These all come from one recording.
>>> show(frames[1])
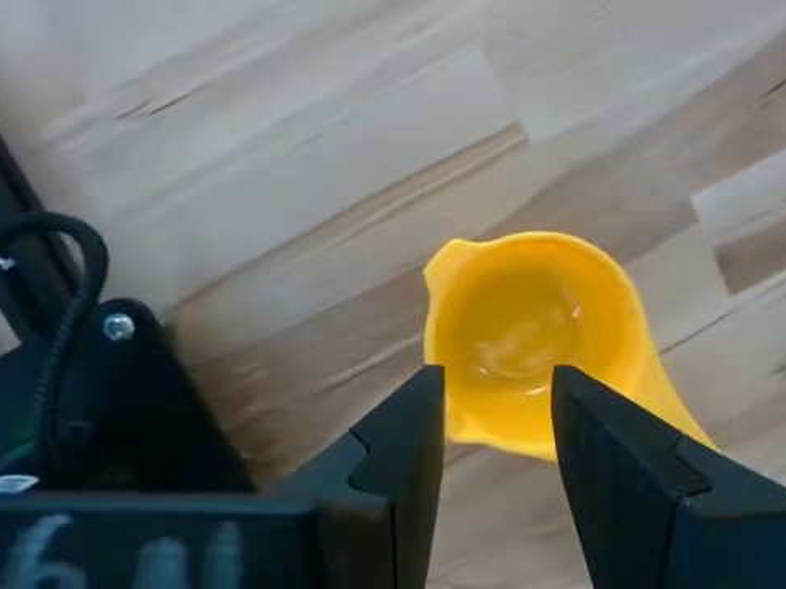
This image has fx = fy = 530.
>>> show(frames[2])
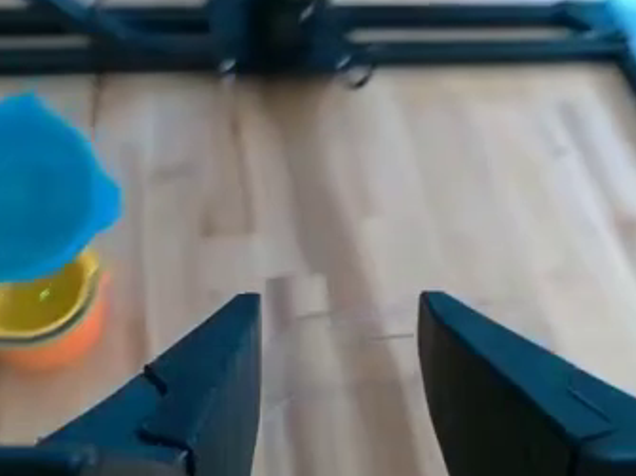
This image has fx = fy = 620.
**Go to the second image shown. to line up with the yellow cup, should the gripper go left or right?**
left

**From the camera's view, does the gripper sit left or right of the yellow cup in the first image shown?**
left

